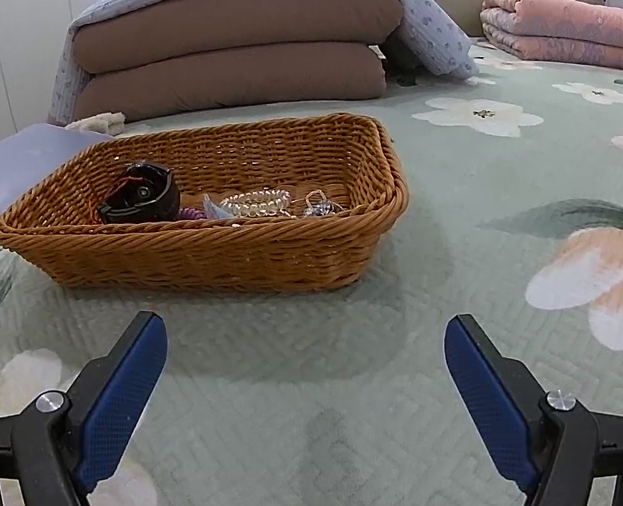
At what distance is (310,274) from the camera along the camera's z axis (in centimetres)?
23.4

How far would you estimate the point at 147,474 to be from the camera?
0.15 metres

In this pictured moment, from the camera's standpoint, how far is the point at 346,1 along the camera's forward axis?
59.5 centimetres

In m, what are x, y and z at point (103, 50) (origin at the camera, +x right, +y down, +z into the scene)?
(-0.398, -0.373, 0.628)

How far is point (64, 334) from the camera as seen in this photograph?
23.2 cm

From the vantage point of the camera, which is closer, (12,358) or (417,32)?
(12,358)

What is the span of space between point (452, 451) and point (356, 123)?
0.887 feet

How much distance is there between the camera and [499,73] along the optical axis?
2.647ft

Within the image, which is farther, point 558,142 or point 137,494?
point 558,142

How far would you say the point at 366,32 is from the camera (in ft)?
2.08

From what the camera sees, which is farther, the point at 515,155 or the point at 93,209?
the point at 515,155

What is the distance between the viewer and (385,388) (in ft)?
0.61

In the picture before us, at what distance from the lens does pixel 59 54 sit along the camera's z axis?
130.5 centimetres

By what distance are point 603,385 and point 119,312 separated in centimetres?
28.9

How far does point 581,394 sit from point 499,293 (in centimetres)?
8.7

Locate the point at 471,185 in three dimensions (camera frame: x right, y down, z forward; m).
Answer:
(0.148, -0.060, 0.352)

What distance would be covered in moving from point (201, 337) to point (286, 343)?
0.164 ft

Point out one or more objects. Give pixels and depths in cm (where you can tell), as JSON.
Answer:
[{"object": "clear bead bracelet", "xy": [253, 201]}, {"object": "pink blanket", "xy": [572, 28], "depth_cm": 92.3}, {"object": "black watch", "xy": [140, 194]}, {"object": "grey-blue book", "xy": [11, 158], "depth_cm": 43.2}, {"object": "brown wicker basket", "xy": [204, 260], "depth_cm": 23.1}]
